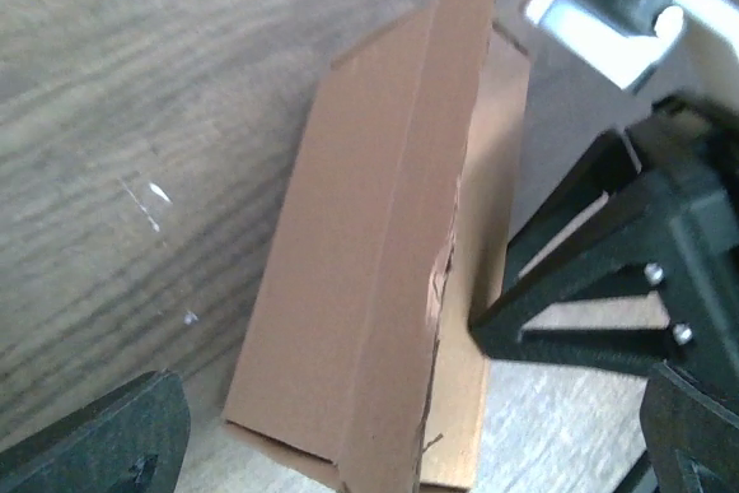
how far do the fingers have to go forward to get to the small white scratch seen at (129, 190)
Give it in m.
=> That'd be 0.151 metres.
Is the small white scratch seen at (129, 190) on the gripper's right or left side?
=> Confirmed: left.
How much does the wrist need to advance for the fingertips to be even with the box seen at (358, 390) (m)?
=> 0.034 metres ahead.
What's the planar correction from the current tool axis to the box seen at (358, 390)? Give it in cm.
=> The gripper should go 1.6 centimetres to the left and 3.1 centimetres down.
